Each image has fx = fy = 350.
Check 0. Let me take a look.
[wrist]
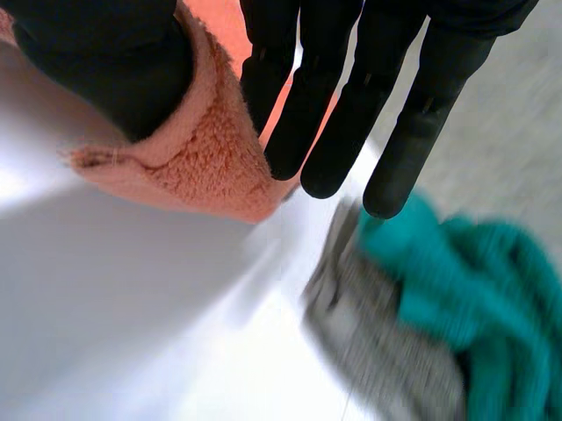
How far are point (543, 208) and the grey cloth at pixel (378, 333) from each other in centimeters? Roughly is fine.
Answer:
47
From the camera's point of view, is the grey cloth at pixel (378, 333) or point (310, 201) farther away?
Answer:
point (310, 201)
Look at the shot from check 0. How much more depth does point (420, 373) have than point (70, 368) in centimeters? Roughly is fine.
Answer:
9
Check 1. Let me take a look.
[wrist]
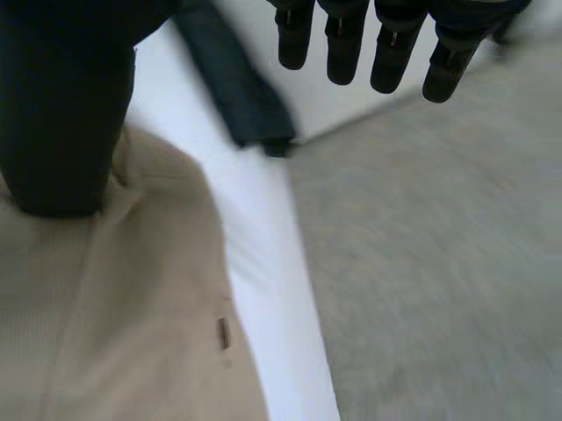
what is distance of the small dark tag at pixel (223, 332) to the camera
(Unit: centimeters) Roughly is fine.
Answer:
33
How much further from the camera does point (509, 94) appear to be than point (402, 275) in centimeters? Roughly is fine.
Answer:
10
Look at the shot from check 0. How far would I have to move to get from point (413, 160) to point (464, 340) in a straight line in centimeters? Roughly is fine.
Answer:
13
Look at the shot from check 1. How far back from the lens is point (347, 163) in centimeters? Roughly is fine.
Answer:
83
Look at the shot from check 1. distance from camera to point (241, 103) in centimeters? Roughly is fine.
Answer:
59
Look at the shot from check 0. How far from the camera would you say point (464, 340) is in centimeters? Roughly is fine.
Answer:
19
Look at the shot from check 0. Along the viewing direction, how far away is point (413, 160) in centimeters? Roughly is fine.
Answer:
12
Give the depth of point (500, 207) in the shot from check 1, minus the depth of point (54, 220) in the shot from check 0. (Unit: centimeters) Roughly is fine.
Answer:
48
